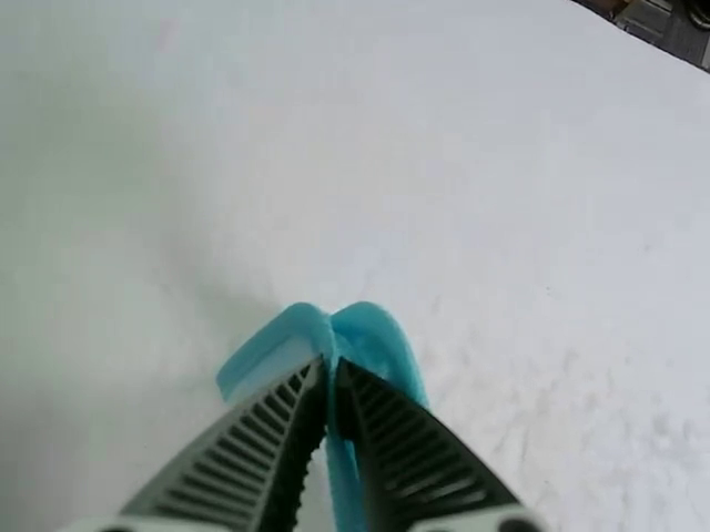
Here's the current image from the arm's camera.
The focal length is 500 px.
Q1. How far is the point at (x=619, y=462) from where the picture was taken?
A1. Approx. 32.0 centimeters

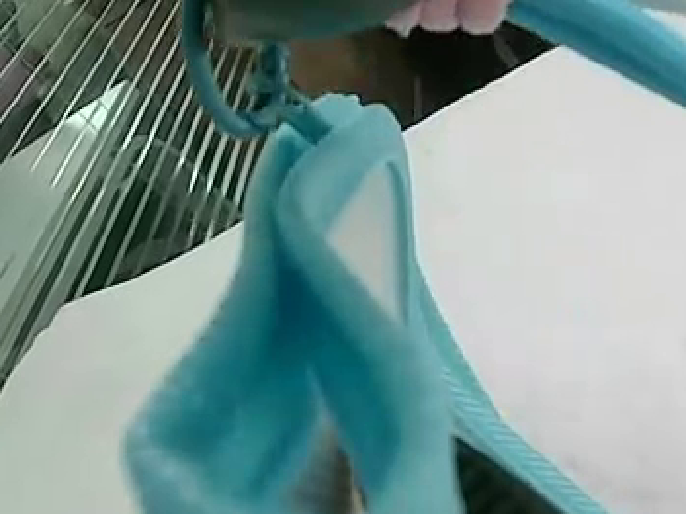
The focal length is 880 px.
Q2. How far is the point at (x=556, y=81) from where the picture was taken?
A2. Approx. 36.2 centimeters

